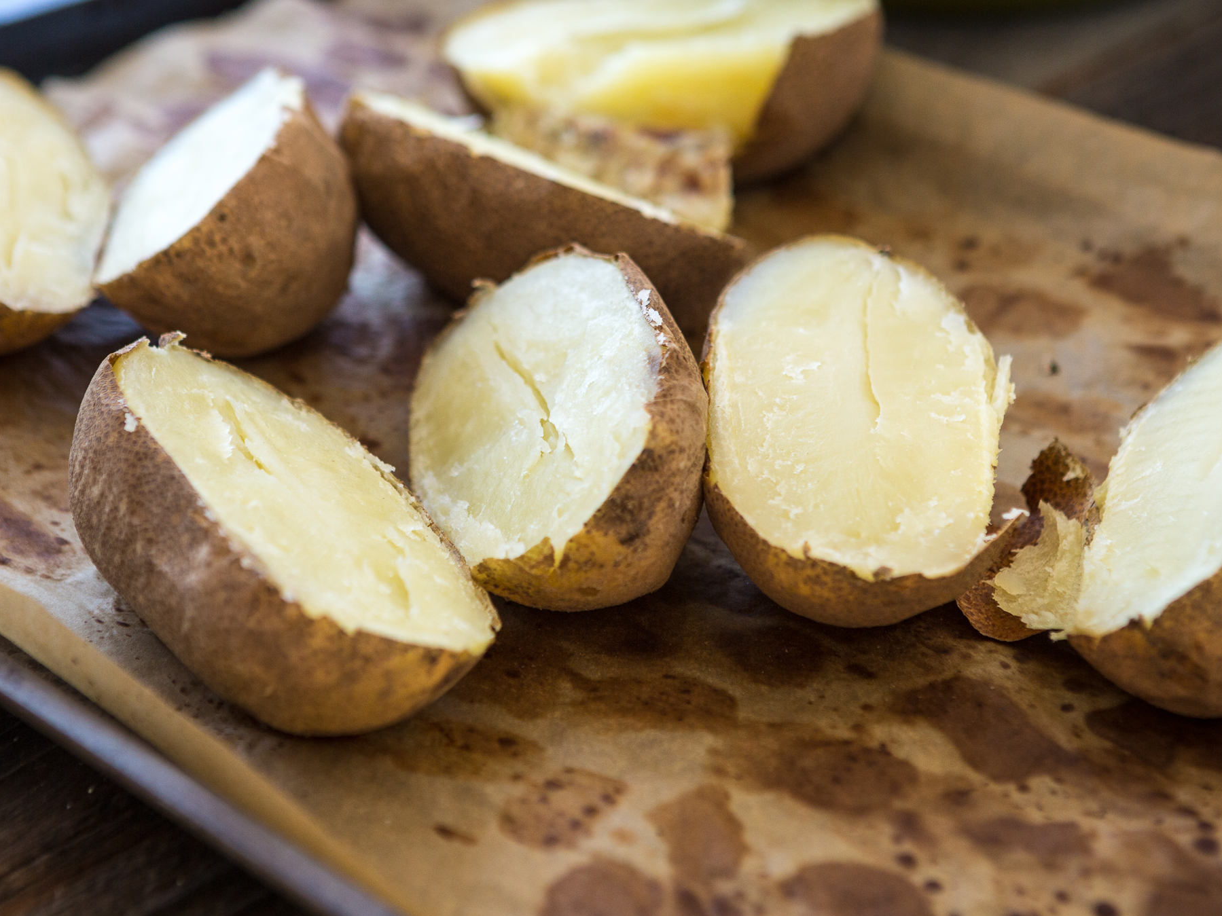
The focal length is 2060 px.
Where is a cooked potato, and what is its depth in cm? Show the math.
Position in the image: (685, 60)
Edges: (443, 46), (871, 70)
Span in the image = sqrt((871 - 443)^2 + (70 - 46)^2) = 429 px
Real span: about 10.0 cm
Distance from the camera = focal length * real span / span in the image = 2060 * 10.0 / 429 = 48.0 cm
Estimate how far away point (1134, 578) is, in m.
0.335
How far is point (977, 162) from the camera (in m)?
0.490
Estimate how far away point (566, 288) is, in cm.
37.4
